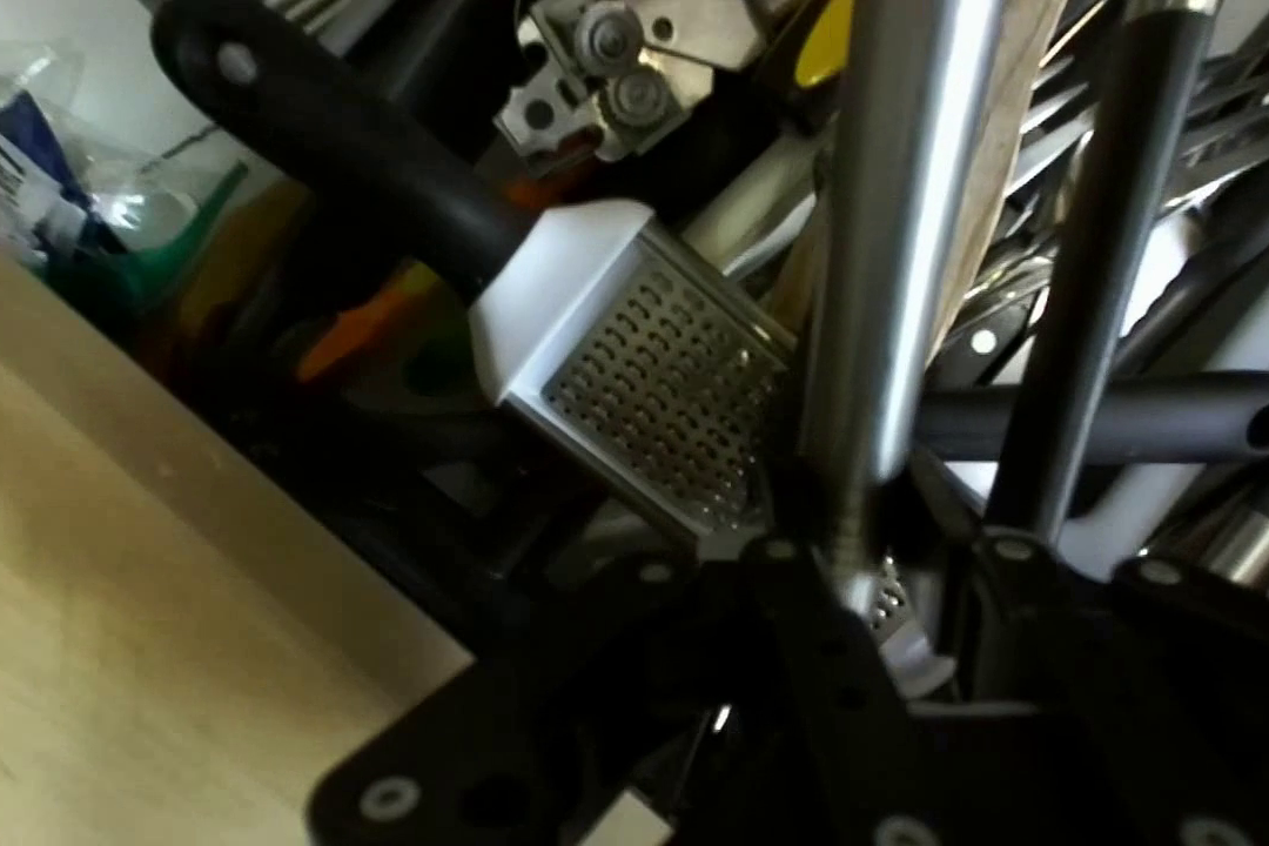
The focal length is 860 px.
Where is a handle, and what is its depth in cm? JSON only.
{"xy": [275, 89], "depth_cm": 18.9}
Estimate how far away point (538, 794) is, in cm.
8.4
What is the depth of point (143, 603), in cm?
12.4
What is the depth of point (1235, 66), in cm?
25.5
